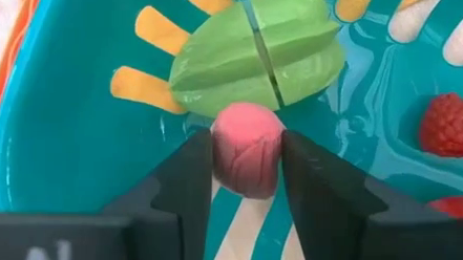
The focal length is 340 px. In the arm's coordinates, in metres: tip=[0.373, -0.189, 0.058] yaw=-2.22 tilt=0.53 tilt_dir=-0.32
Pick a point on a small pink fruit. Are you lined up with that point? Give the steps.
Small pink fruit: at (247, 147)
Spot straight below the gripper: (244, 156)
Gap right in the picture ≈ 0.002 m
Gap up in the picture ≈ 0.003 m
Picture right, in the arm's axes = (cos(yaw), sin(yaw)) = (cos(-2.22), sin(-2.22)) = (-0.605, -0.797)
Picture up, in the arm's axes = (-sin(yaw), cos(yaw)) = (0.797, -0.605)
Move = gap right × picture right + gap up × picture up = 0.002 × (-0.605, -0.797) + 0.003 × (0.797, -0.605) = (0.001, -0.003) m
Target = tip + move = (0.373, -0.189) + (0.001, -0.003) = (0.374, -0.192) m
Distance to move = √(0.001² + (-0.003)²) = 0.003 m
Lined up (within 0.02 m)? 0.003 < 0.02, so yes
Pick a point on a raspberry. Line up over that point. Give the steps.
Raspberry: at (450, 125)
Spot straight below the gripper: (244, 156)
Gap right in the picture ≈ 0.085 m
Gap up in the picture ≈ 0.012 m
Picture right, in the arm's axes = (cos(yaw), sin(yaw)) = (cos(-2.22), sin(-2.22)) = (-0.605, -0.797)
Picture up, in the arm's axes = (-sin(yaw), cos(yaw)) = (0.797, -0.605)
Move = gap right × picture right + gap up × picture up = 0.085 × (-0.605, -0.797) + 0.012 × (0.797, -0.605) = (-0.042, -0.075) m
Target = tip + move = (0.373, -0.189) + (-0.042, -0.075) = (0.331, -0.264) m
Distance to move = √((-0.042)² + (-0.075)²) = 0.086 m
Lined up already (within 0.02 m)? 0.086 ≥ 0.02, so no
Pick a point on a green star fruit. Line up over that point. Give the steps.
Green star fruit: at (258, 65)
Spot straight below the gripper: (244, 156)
Gap right in the picture ≈ 0.004 m
Gap up in the picture ≈ 0.036 m
Picture right, in the arm's axes = (cos(yaw), sin(yaw)) = (cos(-2.22), sin(-2.22)) = (-0.605, -0.797)
Picture up, in the arm's axes = (-sin(yaw), cos(yaw)) = (0.797, -0.605)
Move = gap right × picture right + gap up × picture up = 0.004 × (-0.605, -0.797) + 0.036 × (0.797, -0.605) = (0.026, -0.025) m
Target = tip + move = (0.373, -0.189) + (0.026, -0.025) = (0.399, -0.214) m
Distance to move = √(0.026² + (-0.025)²) = 0.036 m
Lined up already (within 0.02 m)? 0.036 ≥ 0.02, so no
